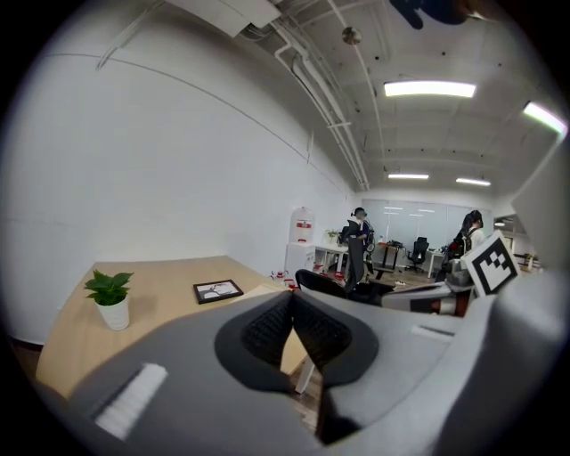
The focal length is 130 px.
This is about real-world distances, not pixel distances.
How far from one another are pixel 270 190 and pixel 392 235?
14.594ft

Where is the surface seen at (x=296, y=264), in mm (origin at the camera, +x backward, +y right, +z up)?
(-1703, 130, -491)

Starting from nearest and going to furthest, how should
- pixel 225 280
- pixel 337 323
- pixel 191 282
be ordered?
pixel 337 323
pixel 191 282
pixel 225 280

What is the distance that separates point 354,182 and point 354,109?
281.7cm

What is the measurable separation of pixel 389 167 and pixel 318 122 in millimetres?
3233

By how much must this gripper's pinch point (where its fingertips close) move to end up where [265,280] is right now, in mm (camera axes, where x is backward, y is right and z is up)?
(-647, -128, -259)

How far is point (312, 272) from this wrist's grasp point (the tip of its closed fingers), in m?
0.843

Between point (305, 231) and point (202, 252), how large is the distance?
1.202 m

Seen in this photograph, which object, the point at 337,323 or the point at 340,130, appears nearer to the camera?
the point at 337,323

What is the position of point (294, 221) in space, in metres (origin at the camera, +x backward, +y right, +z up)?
(-1.791, 0.110, 0.081)

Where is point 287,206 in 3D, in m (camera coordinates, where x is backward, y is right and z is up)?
(-1.743, 0.014, 0.278)

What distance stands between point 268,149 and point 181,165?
0.945 metres

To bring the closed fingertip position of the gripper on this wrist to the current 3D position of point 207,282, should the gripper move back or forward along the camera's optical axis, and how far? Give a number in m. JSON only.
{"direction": "forward", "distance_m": 0.493}

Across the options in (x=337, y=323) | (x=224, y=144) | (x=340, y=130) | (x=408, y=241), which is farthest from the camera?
(x=408, y=241)

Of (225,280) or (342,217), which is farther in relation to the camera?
(342,217)

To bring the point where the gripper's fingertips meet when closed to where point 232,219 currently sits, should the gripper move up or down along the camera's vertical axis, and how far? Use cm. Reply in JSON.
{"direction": "up", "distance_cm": 12.4}

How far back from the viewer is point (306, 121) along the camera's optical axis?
193.8 cm

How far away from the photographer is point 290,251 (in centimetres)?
175.4

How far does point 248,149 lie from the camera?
1.189 m

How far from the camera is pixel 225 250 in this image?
113.0cm

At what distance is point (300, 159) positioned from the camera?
1885mm

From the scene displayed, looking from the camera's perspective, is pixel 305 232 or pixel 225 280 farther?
pixel 305 232

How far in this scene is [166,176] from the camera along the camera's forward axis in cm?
70.5

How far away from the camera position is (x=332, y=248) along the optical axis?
230.3 cm

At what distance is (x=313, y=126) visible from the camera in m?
2.128

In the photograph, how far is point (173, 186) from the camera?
75.0 centimetres

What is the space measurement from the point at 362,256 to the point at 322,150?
215.6cm
